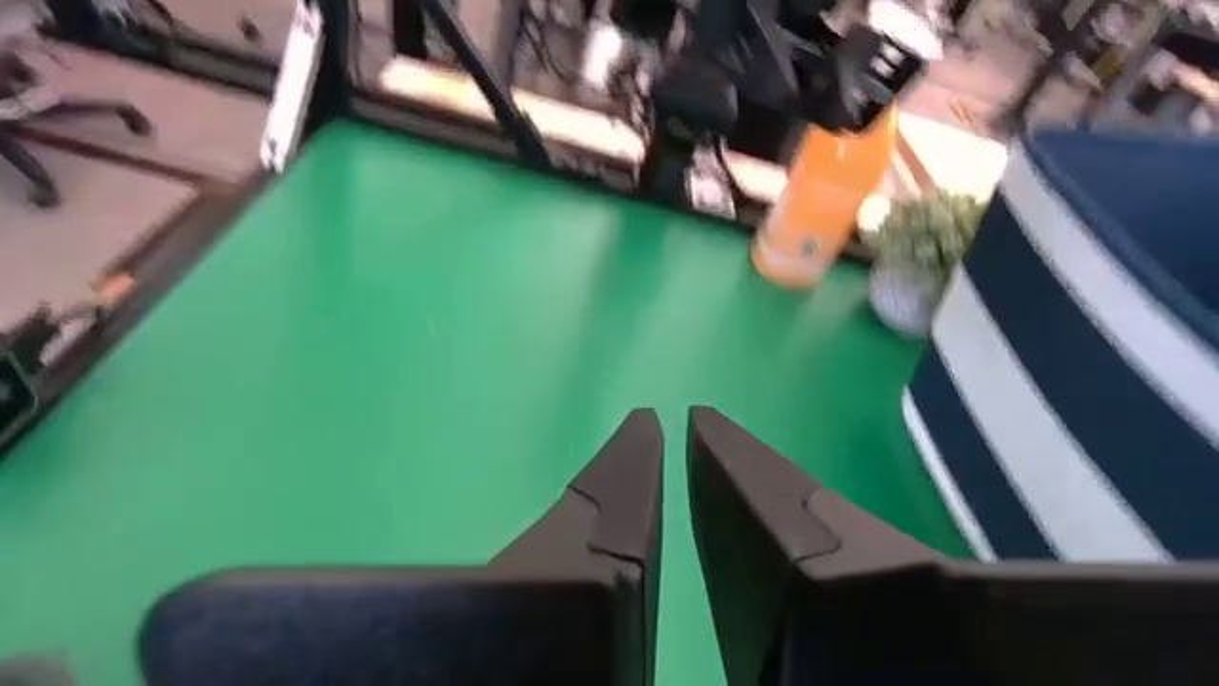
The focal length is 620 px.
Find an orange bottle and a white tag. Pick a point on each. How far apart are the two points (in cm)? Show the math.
Orange bottle: at (840, 164), depth ≈ 55.5 cm
White tag: at (301, 50), depth ≈ 56.8 cm
Difference across the image ≈ 50.5 cm
Depth difference = 56.8 − 55.5 = 1.3 cm
Distance = √(difference across the image² + depth difference²) = √(50.5² + 1.3²) = 50.5 cm
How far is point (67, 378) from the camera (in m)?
0.36
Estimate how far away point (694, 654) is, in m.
0.35
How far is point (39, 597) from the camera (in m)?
0.28
